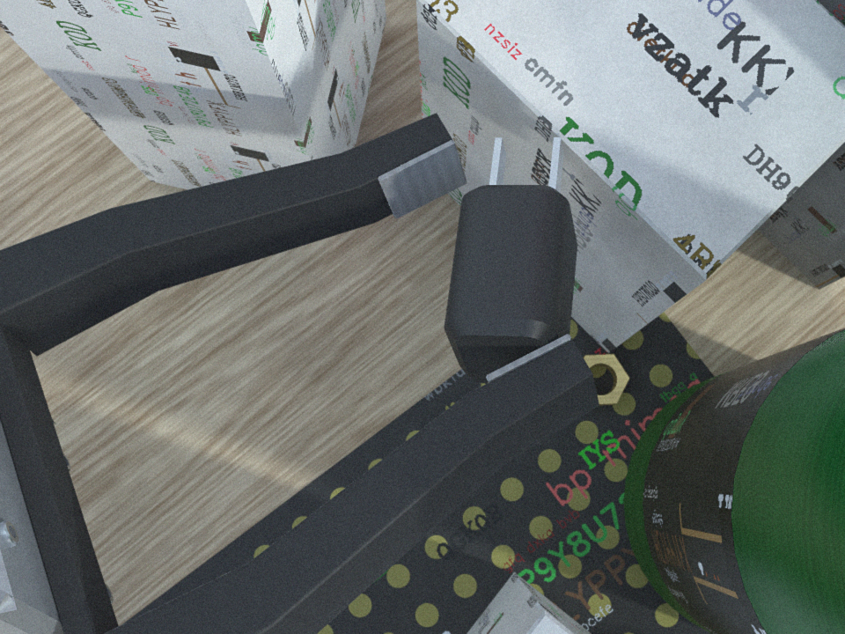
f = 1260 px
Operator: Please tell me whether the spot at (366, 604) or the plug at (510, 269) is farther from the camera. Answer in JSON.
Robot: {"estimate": "spot at (366, 604)"}
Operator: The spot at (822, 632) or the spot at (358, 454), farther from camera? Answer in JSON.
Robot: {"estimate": "spot at (358, 454)"}
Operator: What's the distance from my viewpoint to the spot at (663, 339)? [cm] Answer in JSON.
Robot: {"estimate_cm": 42.2}
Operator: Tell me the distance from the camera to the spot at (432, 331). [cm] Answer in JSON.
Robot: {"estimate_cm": 42.4}
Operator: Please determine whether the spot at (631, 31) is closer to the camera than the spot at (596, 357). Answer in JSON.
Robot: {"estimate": true}
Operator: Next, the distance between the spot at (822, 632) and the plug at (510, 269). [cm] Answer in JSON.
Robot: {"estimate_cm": 8.6}
